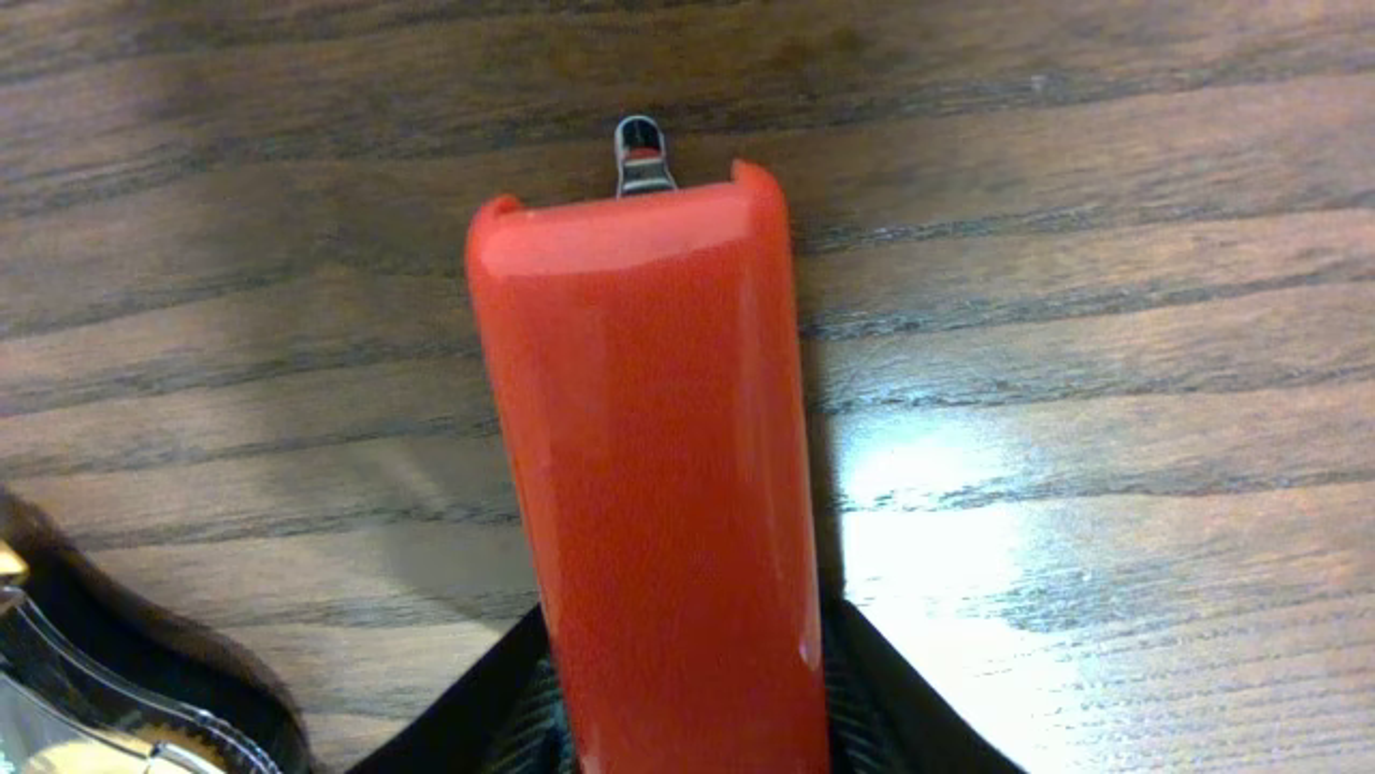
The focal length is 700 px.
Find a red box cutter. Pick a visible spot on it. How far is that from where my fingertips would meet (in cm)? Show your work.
Where the fingertips would meet: pixel (686, 635), depth ≈ 9.5 cm
Red box cutter: pixel (632, 287), depth ≈ 4.7 cm
Forward = object depth - fingertip depth = 4.7 - 9.5 = -4.8 cm
Right of the fingertips ≈ -0.3 cm
Down from the fingertips ≈ -4.1 cm
Total distance = sqrt(forward^2 + right^2 + down^2) = sqrt((-4.8)^2 + (-0.3)^2 + (-4.1)^2) = 6.3 cm
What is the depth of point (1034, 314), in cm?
7.9
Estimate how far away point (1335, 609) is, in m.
0.098
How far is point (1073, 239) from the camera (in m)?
0.075
